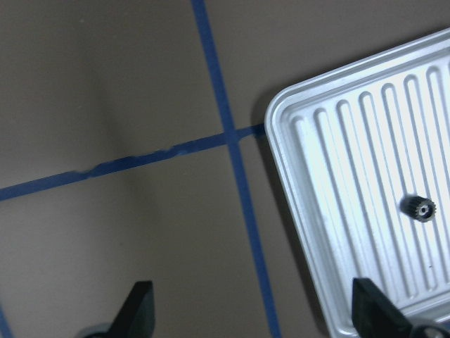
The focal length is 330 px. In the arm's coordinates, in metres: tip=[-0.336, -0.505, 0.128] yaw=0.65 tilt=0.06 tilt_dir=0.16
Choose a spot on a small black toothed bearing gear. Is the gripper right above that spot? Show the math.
Small black toothed bearing gear: pixel (419, 208)
Spot straight below the gripper: (231, 211)
Error right in the image ≈ 0.170 m
Error up in the image ≈ -0.001 m
Image right, in the arm's axes = (cos(yaw), sin(yaw)) = (cos(0.65), sin(0.65)) = (0.796, 0.605)
Image up, in the arm's axes = (-sin(yaw), cos(yaw)) = (-0.605, 0.796)
Move = error right · image right + error up · image up = 0.170 · (0.796, 0.605) + (-0.001) · (-0.605, 0.796) = (0.136, 0.102) m
New position = tip + move = (-0.336, -0.505) + (0.136, 0.102) = (-0.200, -0.403) m
Length of the move = √(0.136² + 0.102²) = 0.170 m
Lined up (within 0.02 m)? 0.170 ≥ 0.02, so no
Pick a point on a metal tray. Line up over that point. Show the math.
Metal tray: pixel (358, 135)
Spot straight below the gripper: (231, 211)
Error right in the image ≈ 0.113 m
Error up in the image ≈ 0.066 m
Image right, in the arm's axes = (cos(yaw), sin(yaw)) = (cos(0.65), sin(0.65)) = (0.796, 0.605)
Image up, in the arm's axes = (-sin(yaw), cos(yaw)) = (-0.605, 0.796)
Move = error right · image right + error up · image up = 0.113 · (0.796, 0.605) + 0.066 · (-0.605, 0.796) = (0.050, 0.121) m
New position = tip + move = (-0.336, -0.505) + (0.050, 0.121) = (-0.286, -0.384) m
Length of the move = √(0.050² + 0.121²) = 0.131 m
Already lined up (within 0.02 m)? 0.131 ≥ 0.02, so no
